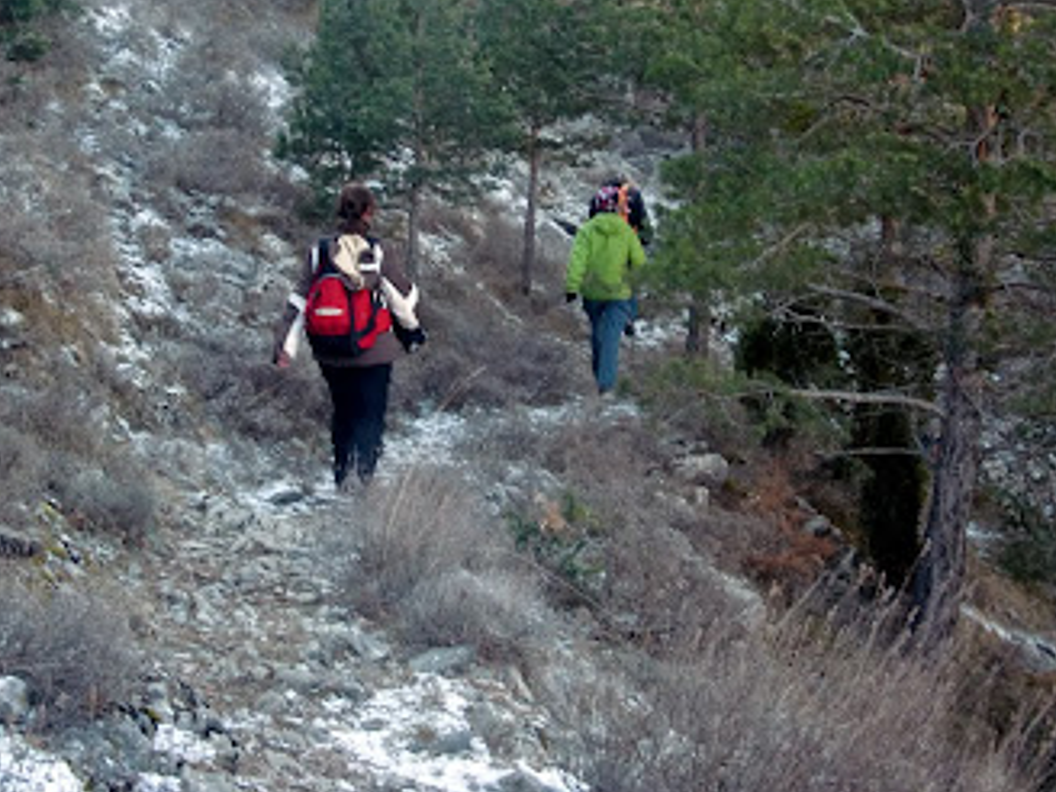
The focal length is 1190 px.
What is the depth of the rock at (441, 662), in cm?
512.9
